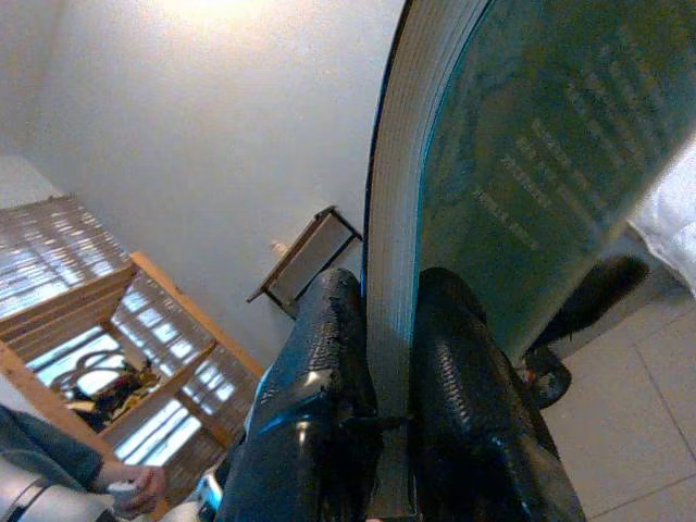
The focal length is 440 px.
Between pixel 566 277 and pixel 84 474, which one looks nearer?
pixel 566 277

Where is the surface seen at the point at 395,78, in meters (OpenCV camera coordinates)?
(0.007, -0.026, 0.063)

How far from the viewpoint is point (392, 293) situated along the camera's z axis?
0.069m

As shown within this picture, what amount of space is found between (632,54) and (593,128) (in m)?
0.019

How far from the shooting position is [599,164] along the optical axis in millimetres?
123

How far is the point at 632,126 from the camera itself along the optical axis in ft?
0.399

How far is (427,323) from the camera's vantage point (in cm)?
7.0

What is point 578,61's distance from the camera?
10.0 cm

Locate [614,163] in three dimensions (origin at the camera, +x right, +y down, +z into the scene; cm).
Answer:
(7.9, -2.8, 12.7)

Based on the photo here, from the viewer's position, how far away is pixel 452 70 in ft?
0.208

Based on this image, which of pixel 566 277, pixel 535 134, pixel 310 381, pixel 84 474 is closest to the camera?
pixel 310 381

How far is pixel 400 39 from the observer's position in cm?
6.2

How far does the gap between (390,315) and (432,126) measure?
1.17 inches

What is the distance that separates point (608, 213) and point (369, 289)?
0.351 feet

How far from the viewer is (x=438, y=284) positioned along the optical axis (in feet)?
0.253

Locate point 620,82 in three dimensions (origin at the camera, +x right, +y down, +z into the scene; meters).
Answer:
(0.070, -0.045, 0.110)

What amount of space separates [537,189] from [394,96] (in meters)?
0.066

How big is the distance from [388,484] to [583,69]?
0.330ft

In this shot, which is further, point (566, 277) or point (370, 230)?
point (566, 277)

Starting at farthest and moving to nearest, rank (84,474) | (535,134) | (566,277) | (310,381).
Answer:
(84,474)
(566,277)
(535,134)
(310,381)

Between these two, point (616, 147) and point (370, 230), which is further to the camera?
point (616, 147)

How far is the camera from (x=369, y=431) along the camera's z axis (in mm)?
61
